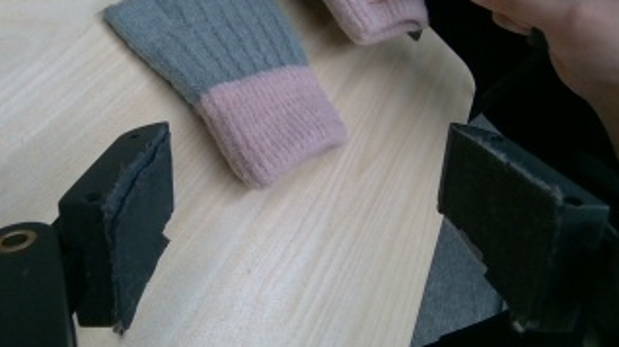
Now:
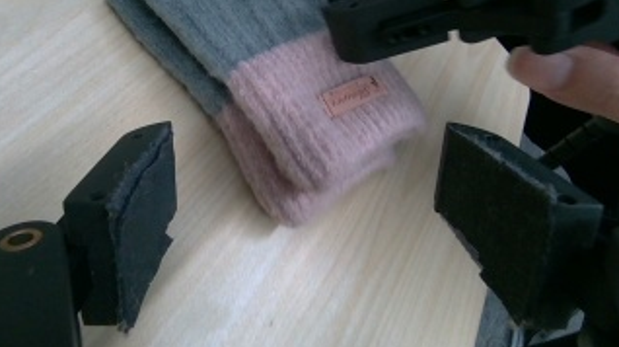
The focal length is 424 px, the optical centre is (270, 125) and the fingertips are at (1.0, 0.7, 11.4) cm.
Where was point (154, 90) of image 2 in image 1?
[147, 91]
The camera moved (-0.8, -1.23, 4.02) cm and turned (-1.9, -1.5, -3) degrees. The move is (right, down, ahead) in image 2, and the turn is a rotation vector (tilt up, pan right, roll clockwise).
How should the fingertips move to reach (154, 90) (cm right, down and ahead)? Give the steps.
Same point in image 1: (147, 91)
Lens distortion: small
With the camera's turn undone = (147, 91) rotated by (1.9, 1.5, 3) degrees = (161, 71)
Shift in y = 71 − 90 = -19 px
Pixels from centre = 71 − 125 = -54 px
Depth = (focal length × move down − pixels from centre × move ahead) / shift = (424 × (-1.23) − (-54) × 4.02) / (-19) = (-521.52 − (-217.08)) / (-19) = -304.44 / (-19) = 16.0 cm
Right of the camera = (x − centre x) × depth / focal length = (154 − 270) × 16.0 / 424 = -4.4 cm
Down from the camera = (y − centre y) × depth / focal length = (90 − 125) × 16.0 / 424 = -1.3 cm
Offset = (right, down, depth) − fingertips = (-4.4, -1.3, 16.0) − (1.0, 0.7, 11.4) = (-5.4, -2.0, 4.6) cm
Is that point where the fingertips would close? no
